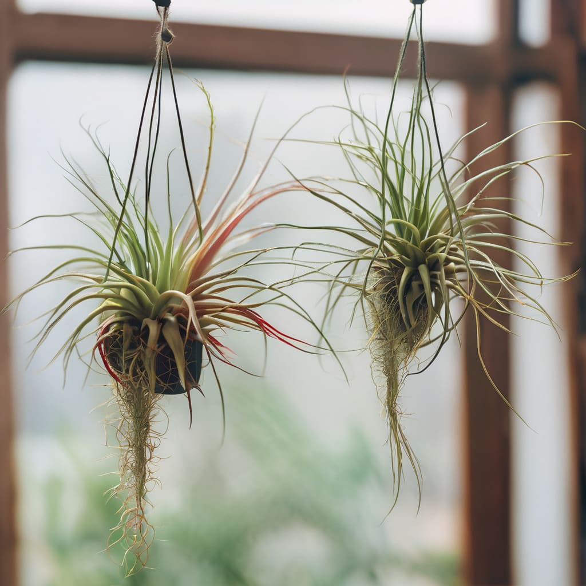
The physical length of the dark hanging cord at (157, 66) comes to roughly 19.9 cm.
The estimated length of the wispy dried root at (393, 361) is 17.1 cm.
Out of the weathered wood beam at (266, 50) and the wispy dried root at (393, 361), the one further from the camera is the weathered wood beam.
